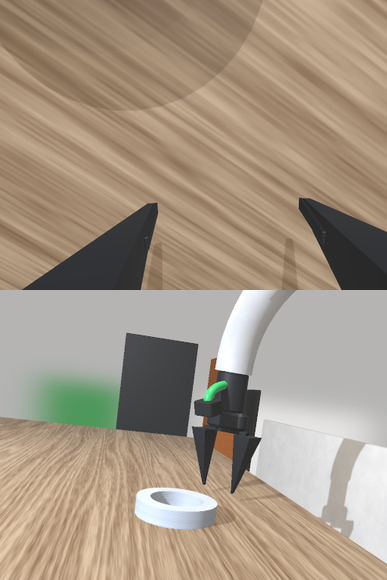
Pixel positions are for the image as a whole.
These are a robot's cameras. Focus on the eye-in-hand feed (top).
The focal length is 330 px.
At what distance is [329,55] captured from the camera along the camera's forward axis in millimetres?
135

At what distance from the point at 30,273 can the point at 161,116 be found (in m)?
0.106

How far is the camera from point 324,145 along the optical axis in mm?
145

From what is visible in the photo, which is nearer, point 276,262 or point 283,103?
point 283,103

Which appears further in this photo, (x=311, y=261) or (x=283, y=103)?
(x=311, y=261)

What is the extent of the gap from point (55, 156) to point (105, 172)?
0.023 meters

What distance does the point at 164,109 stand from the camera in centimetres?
14.2

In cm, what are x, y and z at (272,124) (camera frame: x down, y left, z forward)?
(-0.9, -3.4, 14.3)

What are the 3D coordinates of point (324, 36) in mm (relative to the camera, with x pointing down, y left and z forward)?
(-44, -53, 133)

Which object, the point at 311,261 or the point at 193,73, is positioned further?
the point at 311,261

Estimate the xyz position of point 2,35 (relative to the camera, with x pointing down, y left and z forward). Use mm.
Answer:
(-45, 78, 135)

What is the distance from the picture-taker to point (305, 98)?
5.52 inches

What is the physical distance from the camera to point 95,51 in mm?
136

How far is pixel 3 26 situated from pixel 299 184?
14.3 cm

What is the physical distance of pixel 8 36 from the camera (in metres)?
0.135

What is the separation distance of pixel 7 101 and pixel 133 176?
6.3 centimetres

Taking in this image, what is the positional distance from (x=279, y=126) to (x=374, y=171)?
0.049 meters

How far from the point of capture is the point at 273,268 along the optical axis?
0.535 ft

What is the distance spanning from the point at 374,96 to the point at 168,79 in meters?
0.087

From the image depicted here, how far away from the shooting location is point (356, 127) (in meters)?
0.143

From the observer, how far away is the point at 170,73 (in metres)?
0.138
